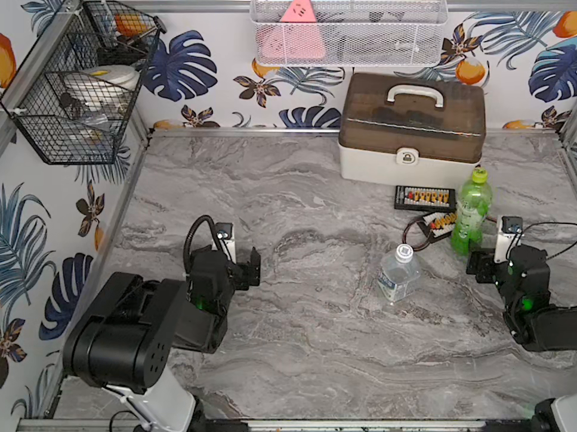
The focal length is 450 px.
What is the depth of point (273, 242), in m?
1.021
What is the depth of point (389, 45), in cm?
97.6
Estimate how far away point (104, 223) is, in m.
1.090
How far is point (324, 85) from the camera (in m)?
1.166
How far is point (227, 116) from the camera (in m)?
1.254
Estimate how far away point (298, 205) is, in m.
1.089
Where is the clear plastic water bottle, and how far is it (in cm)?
(396, 278), 82.0 cm
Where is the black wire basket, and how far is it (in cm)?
(73, 102), 83.7 cm
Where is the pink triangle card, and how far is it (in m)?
(296, 37), 0.891 m
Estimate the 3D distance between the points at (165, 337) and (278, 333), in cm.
41.1
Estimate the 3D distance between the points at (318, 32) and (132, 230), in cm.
62.5
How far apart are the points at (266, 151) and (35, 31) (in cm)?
56.5
